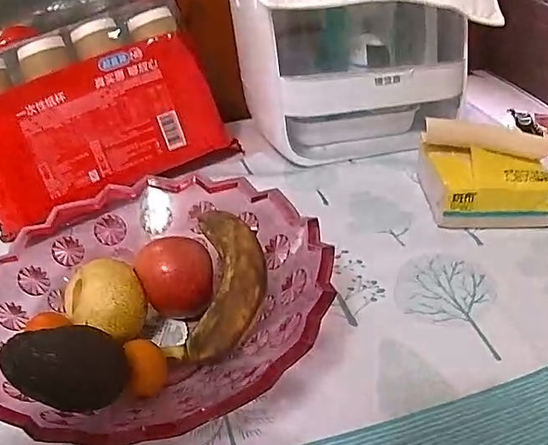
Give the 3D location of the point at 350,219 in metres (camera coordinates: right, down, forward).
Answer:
(0.076, -0.004, 0.497)

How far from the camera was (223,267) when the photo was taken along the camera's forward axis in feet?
1.216

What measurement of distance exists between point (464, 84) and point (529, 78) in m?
2.642

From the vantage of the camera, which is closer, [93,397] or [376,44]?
[93,397]

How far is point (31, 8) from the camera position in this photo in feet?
1.918

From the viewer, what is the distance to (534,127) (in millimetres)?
2224

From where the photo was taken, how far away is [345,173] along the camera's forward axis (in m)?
0.570

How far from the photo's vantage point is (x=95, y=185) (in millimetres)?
521

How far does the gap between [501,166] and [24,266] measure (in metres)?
0.451

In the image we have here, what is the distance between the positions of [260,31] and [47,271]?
12.25 inches

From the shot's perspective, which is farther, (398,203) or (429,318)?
(398,203)

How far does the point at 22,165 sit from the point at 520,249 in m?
0.503

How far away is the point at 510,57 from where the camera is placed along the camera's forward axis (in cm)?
284.1

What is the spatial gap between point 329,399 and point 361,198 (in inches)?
9.84

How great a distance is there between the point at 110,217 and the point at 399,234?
0.268 meters

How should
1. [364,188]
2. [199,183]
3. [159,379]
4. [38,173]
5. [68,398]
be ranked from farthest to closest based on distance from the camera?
[364,188] > [38,173] > [199,183] > [159,379] > [68,398]

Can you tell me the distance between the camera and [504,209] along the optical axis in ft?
1.525

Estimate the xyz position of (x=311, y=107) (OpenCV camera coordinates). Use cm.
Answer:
(4.2, -12.1, 52.5)

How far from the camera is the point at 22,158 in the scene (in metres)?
0.480

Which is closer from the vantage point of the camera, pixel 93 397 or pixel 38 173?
pixel 93 397

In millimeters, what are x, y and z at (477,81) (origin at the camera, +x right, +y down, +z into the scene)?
(1275, -907, 2900)

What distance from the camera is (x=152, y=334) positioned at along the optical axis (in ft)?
1.246

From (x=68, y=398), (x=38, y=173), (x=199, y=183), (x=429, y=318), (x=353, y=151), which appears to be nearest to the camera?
(x=68, y=398)
